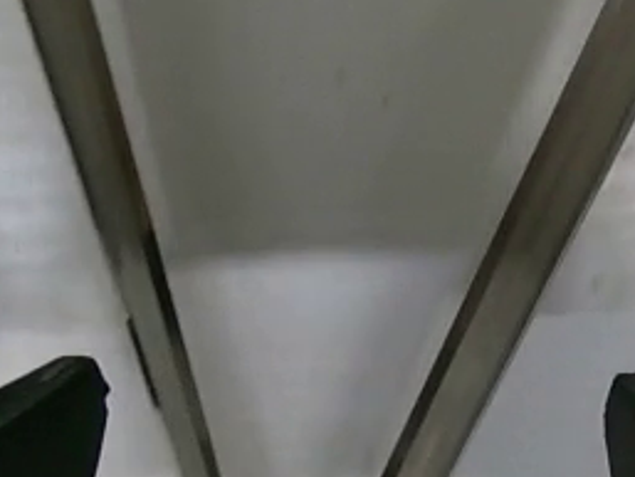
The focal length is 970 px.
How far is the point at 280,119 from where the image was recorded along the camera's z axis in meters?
0.144

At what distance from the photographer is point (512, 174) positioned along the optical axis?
0.148 metres

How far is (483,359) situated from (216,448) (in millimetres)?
51

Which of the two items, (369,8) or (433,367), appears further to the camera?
(433,367)

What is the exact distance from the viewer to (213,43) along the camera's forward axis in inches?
5.46

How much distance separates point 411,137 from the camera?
145 mm

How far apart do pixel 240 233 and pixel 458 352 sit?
0.140 ft

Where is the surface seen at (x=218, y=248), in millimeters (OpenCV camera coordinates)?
(-15, 2, 155)

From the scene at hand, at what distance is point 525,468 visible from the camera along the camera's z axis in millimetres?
178

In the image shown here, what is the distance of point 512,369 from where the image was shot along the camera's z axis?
166 millimetres

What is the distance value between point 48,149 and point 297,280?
0.141 feet

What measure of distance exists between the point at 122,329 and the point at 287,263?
0.030 meters

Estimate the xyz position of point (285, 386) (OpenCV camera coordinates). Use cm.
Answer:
(-0.5, 2.6, 16.8)

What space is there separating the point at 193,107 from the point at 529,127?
5.0 centimetres

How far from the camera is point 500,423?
17.2 centimetres

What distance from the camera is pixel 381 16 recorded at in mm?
137

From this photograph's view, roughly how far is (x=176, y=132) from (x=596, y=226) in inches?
2.63

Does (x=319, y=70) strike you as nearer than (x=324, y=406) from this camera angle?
Yes

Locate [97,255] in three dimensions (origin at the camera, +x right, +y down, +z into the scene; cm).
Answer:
(-3.4, 0.3, 15.6)

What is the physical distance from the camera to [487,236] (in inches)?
6.04
